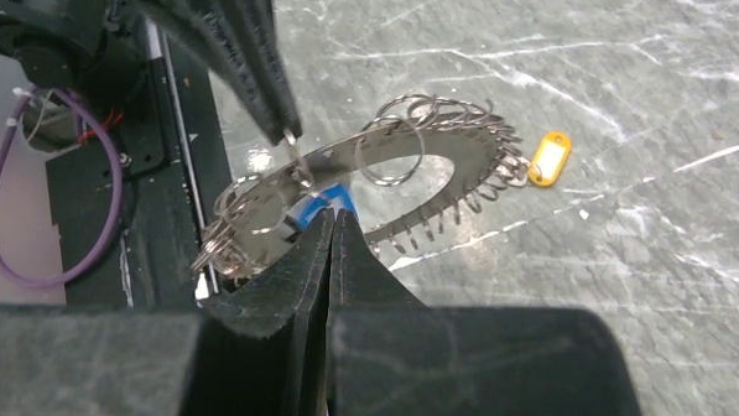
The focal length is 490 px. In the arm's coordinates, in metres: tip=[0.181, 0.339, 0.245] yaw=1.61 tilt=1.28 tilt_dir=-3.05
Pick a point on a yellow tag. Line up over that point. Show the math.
Yellow tag: at (553, 152)
Going straight down, the gripper lands at: (395, 304)
Offset right in the image: about 0.127 m
Offset up in the image: about 0.112 m
Image right, in the arm's axes = (cos(yaw), sin(yaw)) = (cos(1.61), sin(1.61)) = (-0.039, 0.999)
Image up, in the arm's axes = (-sin(yaw), cos(yaw)) = (-0.999, -0.039)
Move = offset right * image right + offset up * image up = 0.127 * (-0.039, 0.999) + 0.112 * (-0.999, -0.039) = (-0.117, 0.123) m
Target = tip + move = (0.181, 0.339) + (-0.117, 0.123) = (0.064, 0.462) m
Distance to move = sqrt((-0.117)^2 + 0.123^2) = 0.170 m
Lined up before moving (within 0.02 m)? 0.170 >= 0.02, so no
